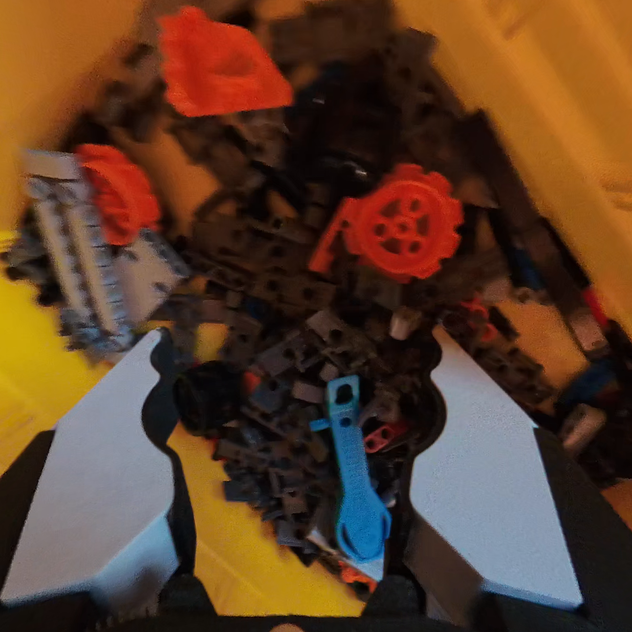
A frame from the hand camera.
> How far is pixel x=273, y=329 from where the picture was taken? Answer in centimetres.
18 cm
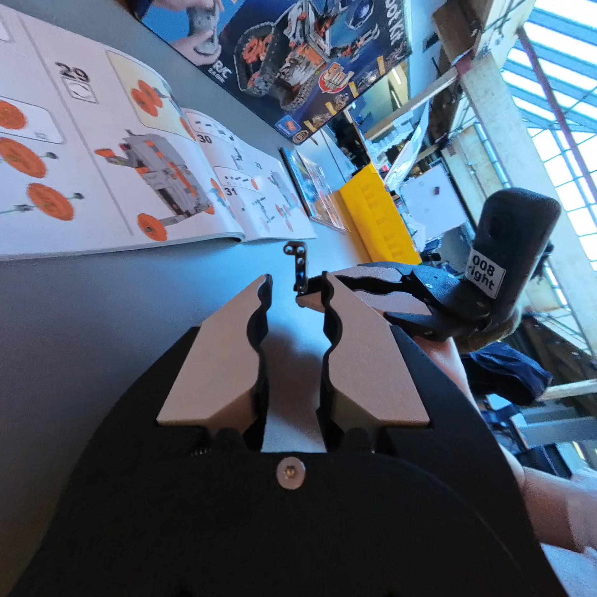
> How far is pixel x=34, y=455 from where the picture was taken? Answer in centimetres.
8 cm
